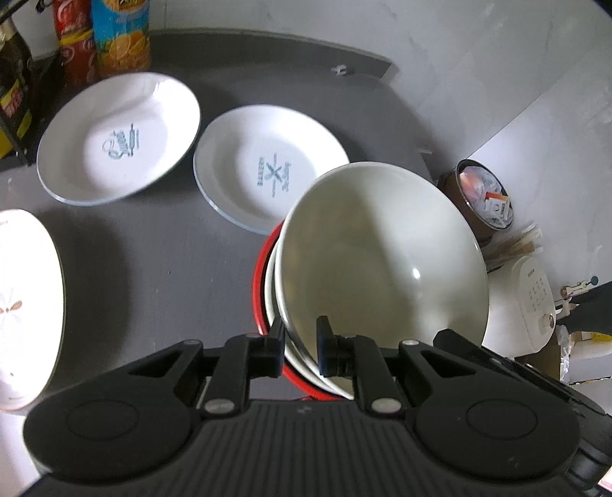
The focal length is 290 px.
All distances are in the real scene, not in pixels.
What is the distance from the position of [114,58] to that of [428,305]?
0.462 metres

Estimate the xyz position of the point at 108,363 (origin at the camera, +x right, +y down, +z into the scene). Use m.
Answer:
(-0.181, 0.101, 0.207)

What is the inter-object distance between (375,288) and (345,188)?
82 mm

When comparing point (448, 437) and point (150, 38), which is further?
point (150, 38)

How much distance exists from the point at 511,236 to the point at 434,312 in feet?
2.464

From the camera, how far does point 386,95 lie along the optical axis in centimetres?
47.5

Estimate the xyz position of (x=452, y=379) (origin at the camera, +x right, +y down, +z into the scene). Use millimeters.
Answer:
(41, 34, 65)

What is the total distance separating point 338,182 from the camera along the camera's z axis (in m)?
0.168

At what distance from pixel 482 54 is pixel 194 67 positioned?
0.606m

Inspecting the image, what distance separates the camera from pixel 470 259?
0.180 meters

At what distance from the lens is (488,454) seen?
0.123 ft

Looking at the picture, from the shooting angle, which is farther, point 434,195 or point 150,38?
point 150,38

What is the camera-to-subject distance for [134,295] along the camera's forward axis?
0.237m

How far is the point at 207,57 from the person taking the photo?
1.206ft

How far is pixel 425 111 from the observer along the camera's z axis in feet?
2.070

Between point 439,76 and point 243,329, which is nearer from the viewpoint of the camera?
point 243,329

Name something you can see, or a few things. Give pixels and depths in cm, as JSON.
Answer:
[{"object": "grey counter", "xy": [160, 268], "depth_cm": 25.4}, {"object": "white bowl", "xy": [382, 259], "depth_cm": 21.4}]

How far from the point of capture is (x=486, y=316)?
0.160 metres
